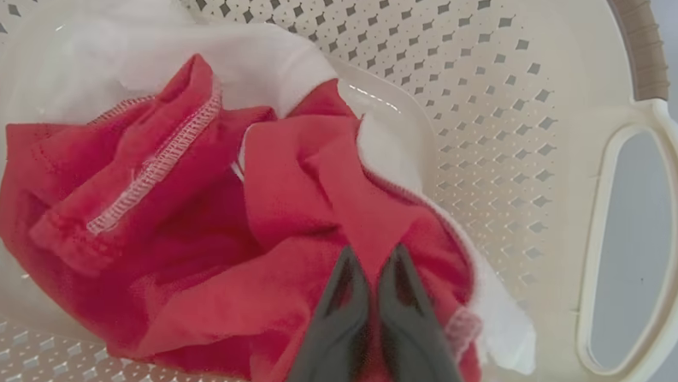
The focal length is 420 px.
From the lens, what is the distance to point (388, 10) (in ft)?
0.639

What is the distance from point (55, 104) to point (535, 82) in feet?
0.793

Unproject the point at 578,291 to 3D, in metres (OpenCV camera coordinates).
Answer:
(0.093, 0.039, 0.154)

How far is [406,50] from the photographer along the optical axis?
8.38 inches

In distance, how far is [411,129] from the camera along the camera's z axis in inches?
9.96

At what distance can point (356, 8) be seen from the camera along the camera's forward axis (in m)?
0.197

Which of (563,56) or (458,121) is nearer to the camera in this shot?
(563,56)

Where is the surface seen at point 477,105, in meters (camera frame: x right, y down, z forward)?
(0.069, -0.042, 0.202)

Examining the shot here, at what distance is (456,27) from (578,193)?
0.090 meters

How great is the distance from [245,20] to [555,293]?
19.5 centimetres

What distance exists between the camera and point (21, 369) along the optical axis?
20.8cm

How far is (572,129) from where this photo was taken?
0.161m

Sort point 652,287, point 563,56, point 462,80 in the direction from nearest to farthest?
point 563,56 < point 462,80 < point 652,287

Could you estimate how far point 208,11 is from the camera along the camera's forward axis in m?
0.214

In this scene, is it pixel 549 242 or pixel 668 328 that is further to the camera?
pixel 549 242

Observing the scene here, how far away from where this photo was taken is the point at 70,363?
0.221m

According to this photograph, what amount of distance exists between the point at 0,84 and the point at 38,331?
13.3 cm
